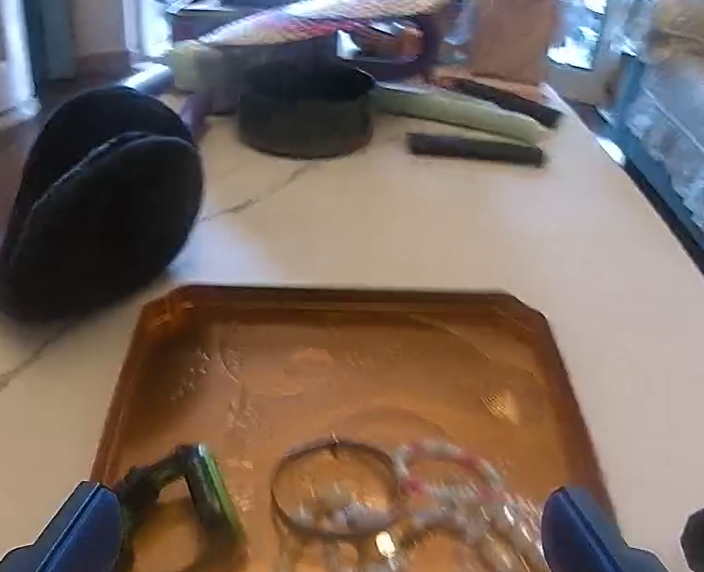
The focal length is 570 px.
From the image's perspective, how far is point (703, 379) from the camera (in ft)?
1.168

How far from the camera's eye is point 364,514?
0.249 m

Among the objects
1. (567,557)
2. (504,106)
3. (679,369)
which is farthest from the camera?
(504,106)

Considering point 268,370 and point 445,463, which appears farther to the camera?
point 268,370

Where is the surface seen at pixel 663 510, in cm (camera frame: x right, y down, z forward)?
(17.7, 12.2, 27.0)

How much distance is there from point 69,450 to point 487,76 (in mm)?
788

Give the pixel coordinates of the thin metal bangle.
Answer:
(334, 485)

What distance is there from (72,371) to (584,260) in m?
0.398

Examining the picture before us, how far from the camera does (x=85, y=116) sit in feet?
1.127

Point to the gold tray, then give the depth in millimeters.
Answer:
[354,321], 364 millimeters

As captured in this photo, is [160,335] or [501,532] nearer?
[501,532]

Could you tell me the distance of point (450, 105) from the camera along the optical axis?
25.04 inches

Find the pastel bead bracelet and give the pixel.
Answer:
[447,470]

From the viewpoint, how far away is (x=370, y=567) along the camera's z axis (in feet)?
0.759

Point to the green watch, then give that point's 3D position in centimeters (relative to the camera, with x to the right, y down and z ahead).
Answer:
[178,520], at (-8.2, 11.0, 24.6)

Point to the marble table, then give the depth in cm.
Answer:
(651, 276), 45.1 cm

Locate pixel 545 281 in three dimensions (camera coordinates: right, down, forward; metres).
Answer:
(0.150, -0.005, 0.425)

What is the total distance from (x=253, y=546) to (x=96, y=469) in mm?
84

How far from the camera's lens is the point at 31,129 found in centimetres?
156.6

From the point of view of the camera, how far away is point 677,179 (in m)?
1.294

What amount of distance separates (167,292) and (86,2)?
199.7 centimetres

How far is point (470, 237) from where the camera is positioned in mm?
462
